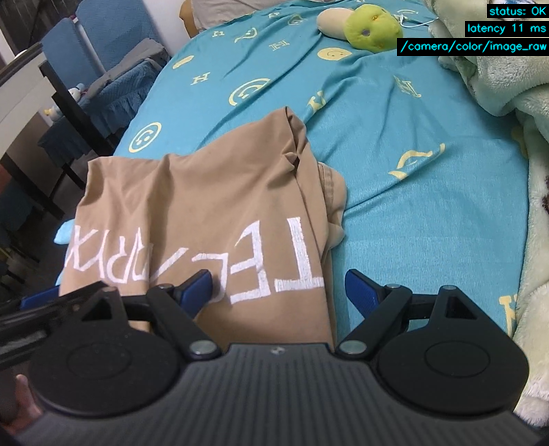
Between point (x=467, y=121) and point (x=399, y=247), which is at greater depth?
Point (x=467, y=121)
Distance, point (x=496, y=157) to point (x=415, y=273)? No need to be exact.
18 cm
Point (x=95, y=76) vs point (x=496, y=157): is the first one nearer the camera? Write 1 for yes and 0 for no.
0
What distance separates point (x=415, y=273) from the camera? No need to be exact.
16 cm
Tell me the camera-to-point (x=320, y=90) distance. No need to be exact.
29 cm
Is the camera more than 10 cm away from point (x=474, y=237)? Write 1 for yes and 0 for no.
1
